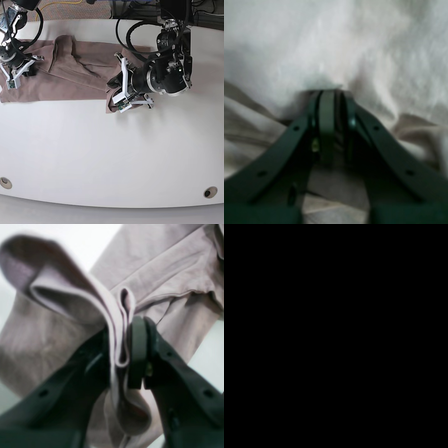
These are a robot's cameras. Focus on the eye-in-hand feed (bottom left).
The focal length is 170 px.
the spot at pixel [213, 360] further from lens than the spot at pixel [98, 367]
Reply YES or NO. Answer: YES
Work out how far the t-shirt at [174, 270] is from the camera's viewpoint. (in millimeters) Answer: In camera coordinates, the t-shirt at [174, 270] has a depth of 222mm.
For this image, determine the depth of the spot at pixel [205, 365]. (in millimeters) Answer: The image puts the spot at pixel [205, 365] at a depth of 233mm.
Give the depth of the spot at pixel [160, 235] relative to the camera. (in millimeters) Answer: By my estimate, the spot at pixel [160, 235] is 227mm from the camera.
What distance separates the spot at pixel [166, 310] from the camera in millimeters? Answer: The estimated depth of the spot at pixel [166, 310] from the camera is 220mm.
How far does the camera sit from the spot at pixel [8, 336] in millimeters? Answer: The spot at pixel [8, 336] sits 200mm from the camera.
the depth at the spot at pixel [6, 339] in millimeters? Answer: From where the picture was taken, the spot at pixel [6, 339] is about 199mm away.
